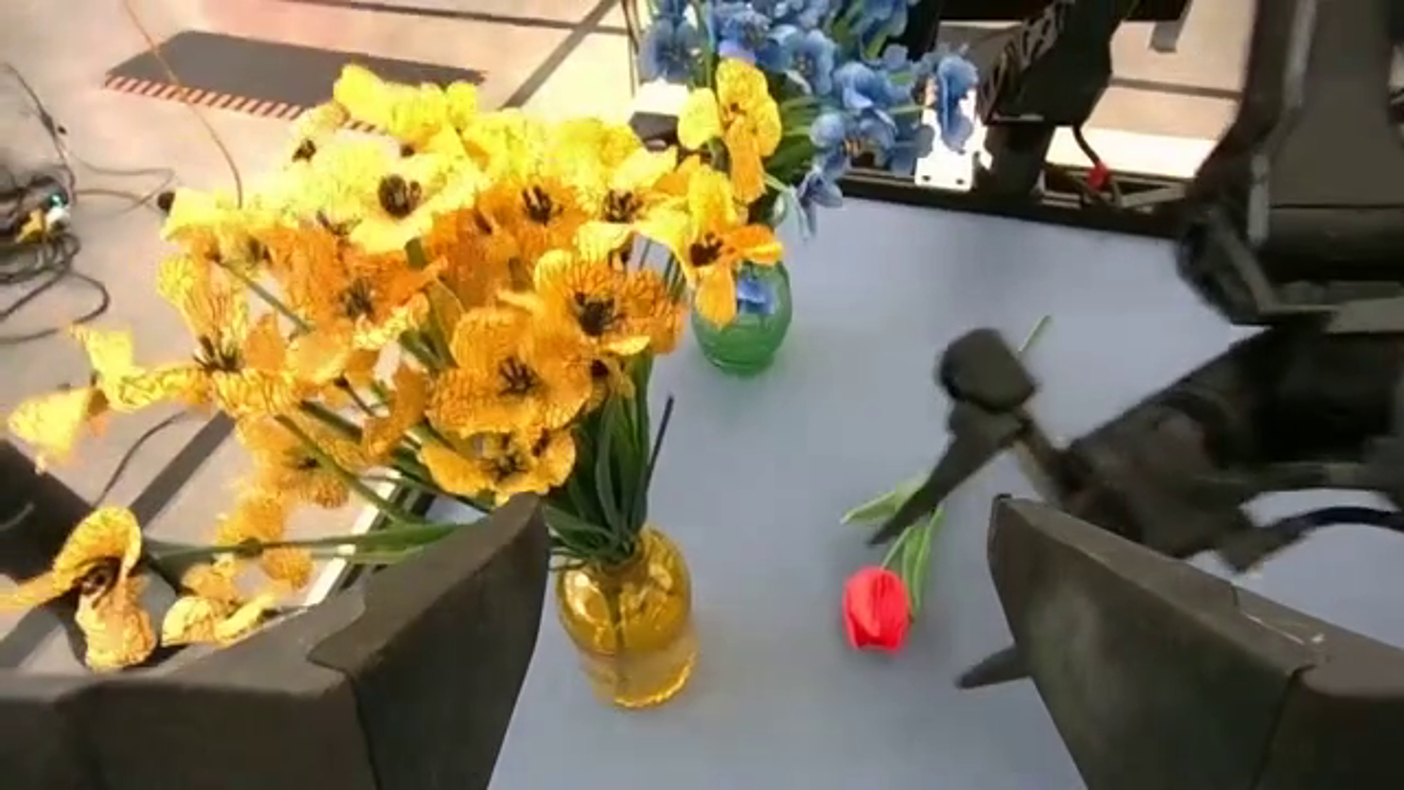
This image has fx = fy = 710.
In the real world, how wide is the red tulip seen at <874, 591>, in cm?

My estimate is 3.5 centimeters.

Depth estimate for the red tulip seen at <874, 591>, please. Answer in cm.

That's 38.6 centimeters.

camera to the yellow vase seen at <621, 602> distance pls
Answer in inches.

It's 12.3 inches away.

